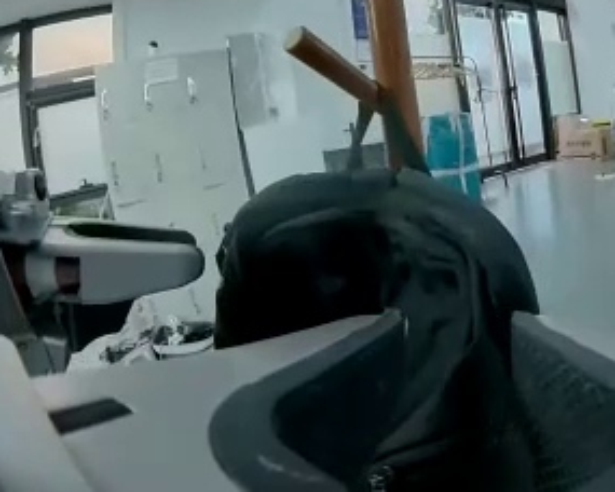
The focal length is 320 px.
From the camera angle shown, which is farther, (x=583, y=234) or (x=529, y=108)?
(x=529, y=108)

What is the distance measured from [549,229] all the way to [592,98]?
144.81 inches

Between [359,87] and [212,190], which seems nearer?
[359,87]

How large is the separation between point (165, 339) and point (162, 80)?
1615 mm

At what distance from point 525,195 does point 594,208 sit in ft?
2.66

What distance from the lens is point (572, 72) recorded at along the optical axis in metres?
3.38

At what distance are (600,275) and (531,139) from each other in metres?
3.29

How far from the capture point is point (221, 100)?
7.113ft

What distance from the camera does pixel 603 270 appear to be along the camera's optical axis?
1.21m

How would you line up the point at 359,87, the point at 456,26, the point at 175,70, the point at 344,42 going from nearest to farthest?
the point at 359,87 → the point at 175,70 → the point at 344,42 → the point at 456,26

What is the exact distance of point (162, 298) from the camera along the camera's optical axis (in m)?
2.43

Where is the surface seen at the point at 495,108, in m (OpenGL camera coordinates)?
(2.262, 1.672, -3.332)

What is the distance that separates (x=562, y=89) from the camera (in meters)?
3.43

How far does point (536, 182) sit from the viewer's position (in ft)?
9.39

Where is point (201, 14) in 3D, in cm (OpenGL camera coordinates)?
(-98.5, 172.1, -231.8)

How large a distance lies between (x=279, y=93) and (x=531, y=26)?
3867 mm

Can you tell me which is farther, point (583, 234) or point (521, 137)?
point (521, 137)

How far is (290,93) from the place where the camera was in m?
2.29

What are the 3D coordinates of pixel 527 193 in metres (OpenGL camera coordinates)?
(2.071, 0.429, -2.622)

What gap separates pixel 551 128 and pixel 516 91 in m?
0.86

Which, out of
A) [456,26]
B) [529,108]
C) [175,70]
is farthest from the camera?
[529,108]

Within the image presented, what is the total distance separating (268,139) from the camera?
7.537ft

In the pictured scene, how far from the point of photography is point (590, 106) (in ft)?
11.06
